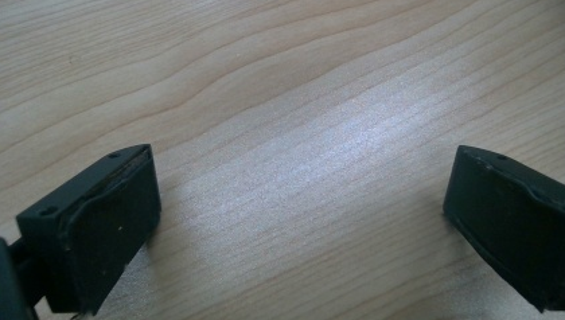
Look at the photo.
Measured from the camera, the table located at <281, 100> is 0.117 meters away.
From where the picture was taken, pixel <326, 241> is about 0.098 meters away.
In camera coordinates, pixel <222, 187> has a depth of 0.104 meters.
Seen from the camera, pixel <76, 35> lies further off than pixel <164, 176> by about 0.022 meters.
